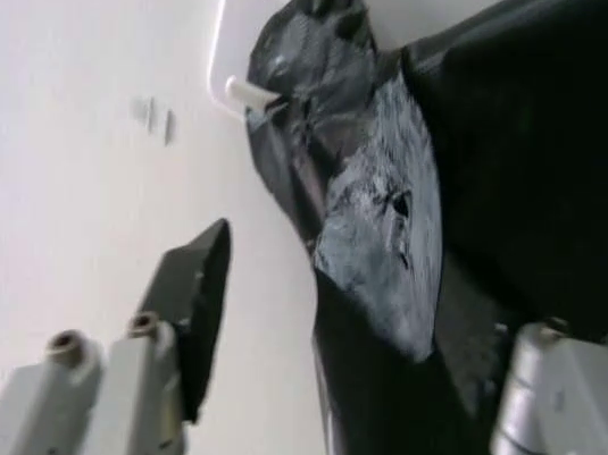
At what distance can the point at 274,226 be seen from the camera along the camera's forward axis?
209 millimetres

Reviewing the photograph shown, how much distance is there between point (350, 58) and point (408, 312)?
2.71 inches

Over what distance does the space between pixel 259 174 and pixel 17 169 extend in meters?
0.217

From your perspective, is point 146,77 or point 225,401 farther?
point 225,401

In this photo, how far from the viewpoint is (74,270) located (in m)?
0.284

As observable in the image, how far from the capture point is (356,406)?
152 mm

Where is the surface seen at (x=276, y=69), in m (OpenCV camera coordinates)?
(-0.011, -0.045, 0.141)

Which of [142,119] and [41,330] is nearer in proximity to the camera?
[142,119]

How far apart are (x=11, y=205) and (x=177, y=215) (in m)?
0.164

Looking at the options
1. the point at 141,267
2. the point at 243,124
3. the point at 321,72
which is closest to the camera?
the point at 321,72

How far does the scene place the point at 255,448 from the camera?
286 mm

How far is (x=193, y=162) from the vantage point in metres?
0.212

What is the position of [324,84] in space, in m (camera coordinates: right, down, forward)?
(0.007, -0.037, 0.130)

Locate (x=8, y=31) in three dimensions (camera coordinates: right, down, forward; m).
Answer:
(-0.186, -0.093, 0.221)

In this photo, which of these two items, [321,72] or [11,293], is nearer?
[321,72]

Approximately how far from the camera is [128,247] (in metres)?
0.255

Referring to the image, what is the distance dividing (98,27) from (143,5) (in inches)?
1.37

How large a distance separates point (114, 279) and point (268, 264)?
0.135 meters

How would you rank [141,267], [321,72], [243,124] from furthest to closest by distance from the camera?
[141,267] → [243,124] → [321,72]

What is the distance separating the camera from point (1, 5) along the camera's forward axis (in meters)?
0.216

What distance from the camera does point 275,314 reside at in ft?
0.760

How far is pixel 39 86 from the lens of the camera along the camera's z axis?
9.02 inches

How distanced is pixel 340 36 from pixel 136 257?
0.192 m
